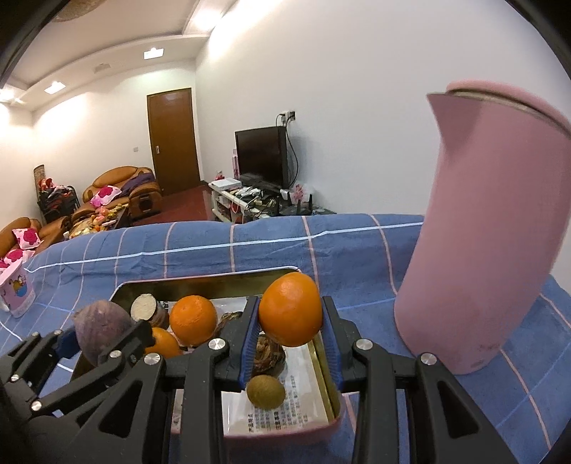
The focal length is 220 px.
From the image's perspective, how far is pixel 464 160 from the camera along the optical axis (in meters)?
0.092

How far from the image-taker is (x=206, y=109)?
9.523 feet

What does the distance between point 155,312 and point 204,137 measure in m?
3.975

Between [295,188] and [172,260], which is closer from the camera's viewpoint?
[172,260]

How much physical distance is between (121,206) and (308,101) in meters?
2.066

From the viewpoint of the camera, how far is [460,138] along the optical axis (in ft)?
0.286

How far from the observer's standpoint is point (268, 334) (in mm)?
104

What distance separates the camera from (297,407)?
0.416 ft

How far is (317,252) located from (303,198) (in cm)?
114.7

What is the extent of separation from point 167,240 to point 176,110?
4.334m

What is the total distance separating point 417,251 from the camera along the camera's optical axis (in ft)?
0.565

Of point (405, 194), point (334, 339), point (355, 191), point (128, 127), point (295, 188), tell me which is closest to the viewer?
point (334, 339)

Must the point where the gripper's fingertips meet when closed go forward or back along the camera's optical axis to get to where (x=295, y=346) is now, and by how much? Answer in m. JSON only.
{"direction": "back", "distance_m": 0.027}

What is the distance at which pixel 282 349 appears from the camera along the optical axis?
0.532 feet

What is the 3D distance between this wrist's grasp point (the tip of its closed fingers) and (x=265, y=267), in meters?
0.115

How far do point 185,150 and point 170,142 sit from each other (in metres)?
0.356

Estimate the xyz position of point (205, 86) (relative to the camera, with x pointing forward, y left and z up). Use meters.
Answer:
(2.710, 1.348, 2.604)

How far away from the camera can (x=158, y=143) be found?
10.625ft

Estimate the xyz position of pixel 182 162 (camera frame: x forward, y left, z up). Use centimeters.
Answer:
(368.1, 203.4, 162.0)

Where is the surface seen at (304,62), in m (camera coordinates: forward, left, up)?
(1.089, -0.111, 1.231)

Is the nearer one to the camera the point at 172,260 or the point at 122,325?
the point at 122,325

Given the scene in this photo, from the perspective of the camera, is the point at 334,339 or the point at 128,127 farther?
the point at 128,127

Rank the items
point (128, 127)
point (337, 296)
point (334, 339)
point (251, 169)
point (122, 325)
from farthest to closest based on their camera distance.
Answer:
point (128, 127) → point (251, 169) → point (337, 296) → point (122, 325) → point (334, 339)

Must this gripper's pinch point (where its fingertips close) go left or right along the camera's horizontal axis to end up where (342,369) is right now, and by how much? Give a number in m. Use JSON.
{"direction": "right", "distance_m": 0.018}

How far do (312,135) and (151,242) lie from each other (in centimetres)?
132.0

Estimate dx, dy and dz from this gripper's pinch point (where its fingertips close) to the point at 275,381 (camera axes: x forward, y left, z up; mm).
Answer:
(1, 10, -57)

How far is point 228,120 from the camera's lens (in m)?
2.310
